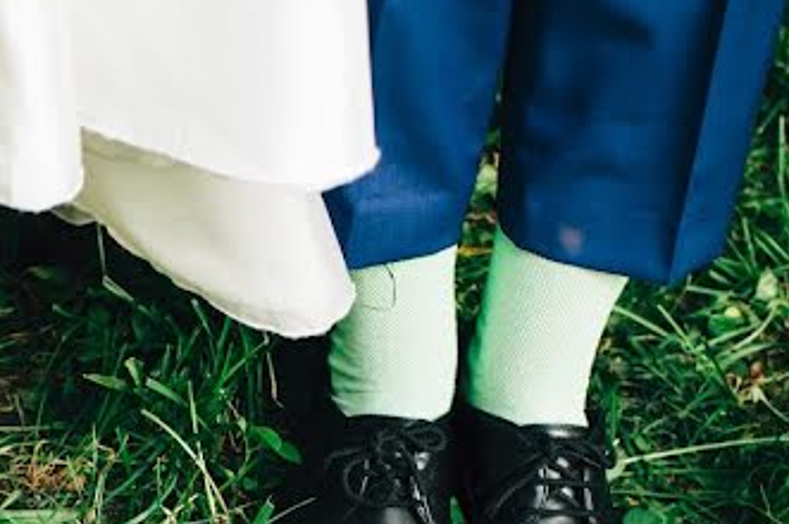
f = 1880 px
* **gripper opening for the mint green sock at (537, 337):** 9.6 centimetres
